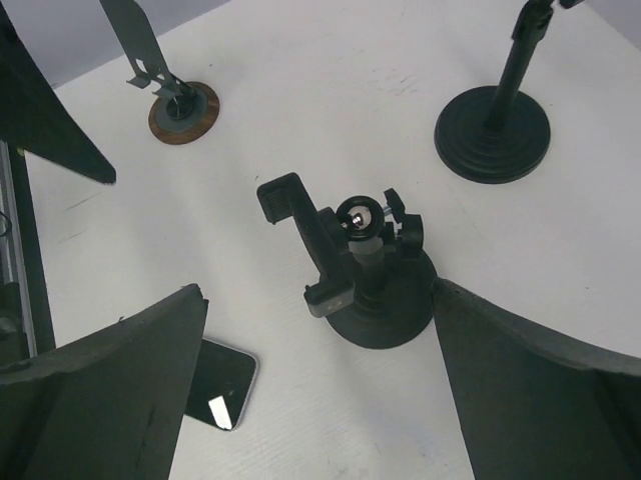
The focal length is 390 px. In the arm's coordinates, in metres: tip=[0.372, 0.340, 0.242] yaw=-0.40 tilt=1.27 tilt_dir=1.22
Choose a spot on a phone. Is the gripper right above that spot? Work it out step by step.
Phone: at (225, 370)
Where the gripper would land: (334, 316)
Offset right in the picture ≈ -0.127 m
Offset up in the picture ≈ -0.013 m
Picture right, in the arm's axes = (cos(yaw), sin(yaw)) = (cos(-0.40), sin(-0.40)) = (0.921, -0.389)
Picture up, in the arm's axes = (-sin(yaw), cos(yaw)) = (0.389, 0.921)
Move = offset right × picture right + offset up × picture up = -0.127 × (0.921, -0.389) + (-0.013) × (0.389, 0.921) = (-0.122, 0.037) m
New position = tip + move = (0.372, 0.340) + (-0.122, 0.037) = (0.250, 0.377) m
Distance to move = √((-0.122)² + 0.037²) = 0.127 m
Lined up (within 0.02 m)? 0.127 ≥ 0.02, so no
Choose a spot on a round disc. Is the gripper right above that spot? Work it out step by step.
Round disc: at (484, 155)
Where the gripper would land: (334, 316)
Offset right in the picture ≈ 0.131 m
Offset up in the picture ≈ 0.188 m
Picture right, in the arm's axes = (cos(yaw), sin(yaw)) = (cos(-0.40), sin(-0.40)) = (0.921, -0.389)
Picture up, in the arm's axes = (-sin(yaw), cos(yaw)) = (0.389, 0.921)
Move = offset right × picture right + offset up × picture up = 0.131 × (0.921, -0.389) + 0.188 × (0.389, 0.921) = (0.194, 0.122) m
New position = tip + move = (0.372, 0.340) + (0.194, 0.122) = (0.566, 0.462) m
Distance to move = √(0.194² + 0.122²) = 0.229 m
Lined up (within 0.02 m)? 0.229 ≥ 0.02, so no
